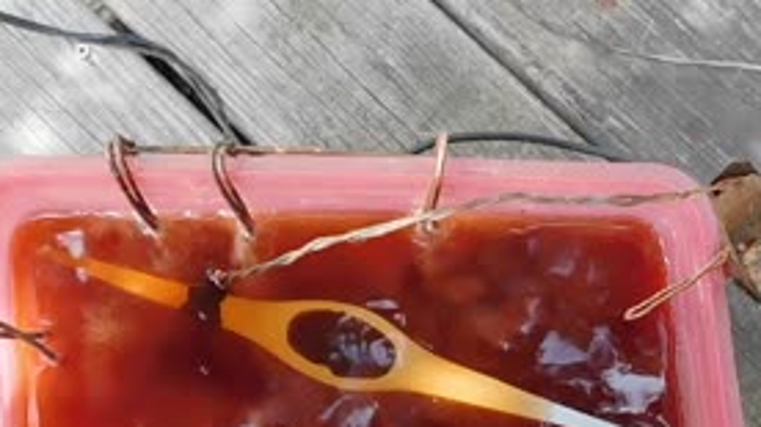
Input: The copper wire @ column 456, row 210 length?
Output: 173 millimeters.
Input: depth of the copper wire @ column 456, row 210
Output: 736 millimeters.
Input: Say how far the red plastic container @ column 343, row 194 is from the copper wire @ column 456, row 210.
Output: 43 millimeters.
